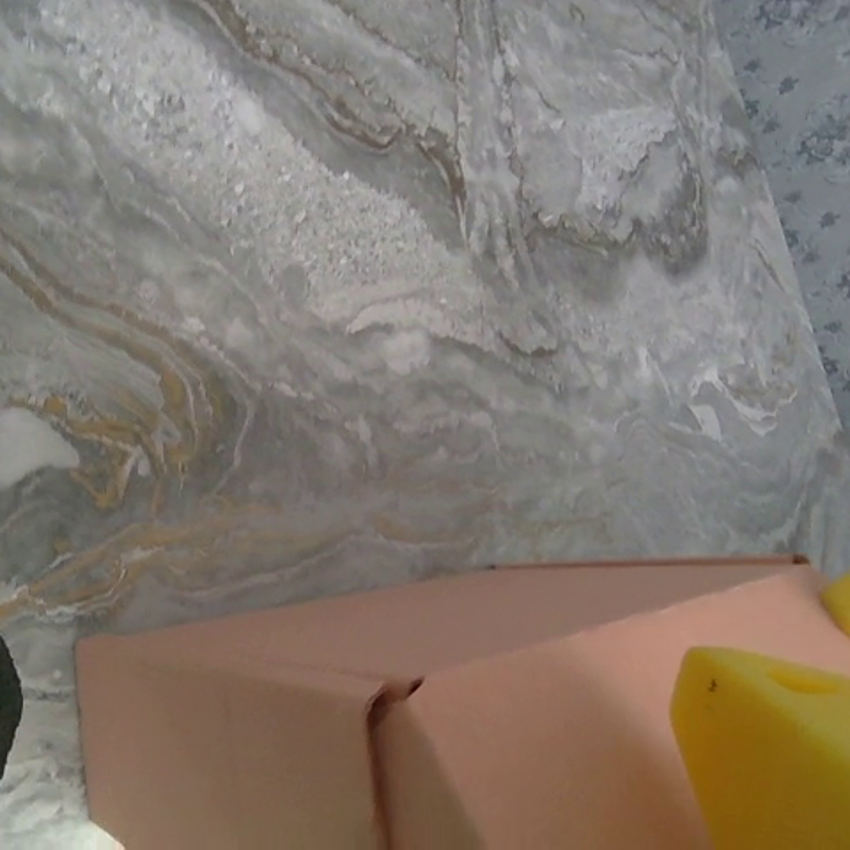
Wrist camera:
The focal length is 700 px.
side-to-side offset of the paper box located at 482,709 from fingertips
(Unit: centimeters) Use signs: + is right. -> 2
